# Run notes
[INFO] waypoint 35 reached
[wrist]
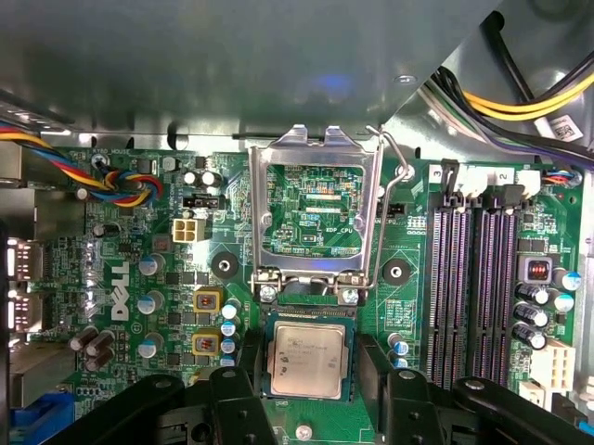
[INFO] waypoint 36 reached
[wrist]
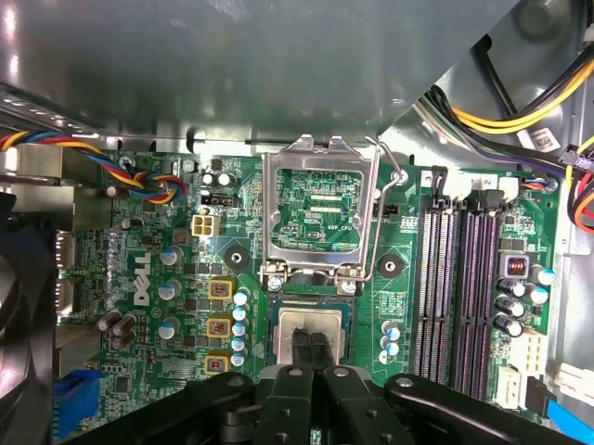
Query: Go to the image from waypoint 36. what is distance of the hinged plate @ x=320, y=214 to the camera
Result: Roughly 7.0 in.
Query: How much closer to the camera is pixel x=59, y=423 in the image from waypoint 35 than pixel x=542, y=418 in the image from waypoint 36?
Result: 0.9 in.
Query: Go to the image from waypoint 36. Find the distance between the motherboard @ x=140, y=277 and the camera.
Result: Roughly 7.1 in.
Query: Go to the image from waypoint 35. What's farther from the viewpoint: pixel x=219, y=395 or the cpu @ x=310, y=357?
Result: The cpu @ x=310, y=357.
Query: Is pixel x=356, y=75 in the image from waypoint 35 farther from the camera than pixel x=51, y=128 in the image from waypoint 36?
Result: No.
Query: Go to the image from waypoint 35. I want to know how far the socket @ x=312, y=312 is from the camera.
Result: Roughly 6.3 in.
